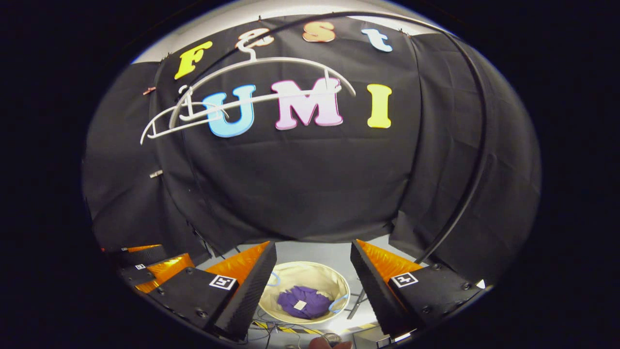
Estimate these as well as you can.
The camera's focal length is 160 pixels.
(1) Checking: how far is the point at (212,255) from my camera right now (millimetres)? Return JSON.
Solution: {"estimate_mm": 1033}
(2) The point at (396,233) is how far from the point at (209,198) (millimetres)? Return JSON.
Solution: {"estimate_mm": 1552}
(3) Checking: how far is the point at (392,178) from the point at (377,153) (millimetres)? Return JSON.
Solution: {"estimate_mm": 258}
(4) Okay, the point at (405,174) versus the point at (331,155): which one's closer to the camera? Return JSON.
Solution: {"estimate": "point at (331,155)"}
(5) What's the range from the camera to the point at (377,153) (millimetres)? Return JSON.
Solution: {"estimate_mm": 863}
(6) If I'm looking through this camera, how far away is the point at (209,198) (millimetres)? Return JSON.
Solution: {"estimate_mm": 912}
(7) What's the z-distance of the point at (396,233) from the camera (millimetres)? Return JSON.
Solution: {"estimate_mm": 1168}
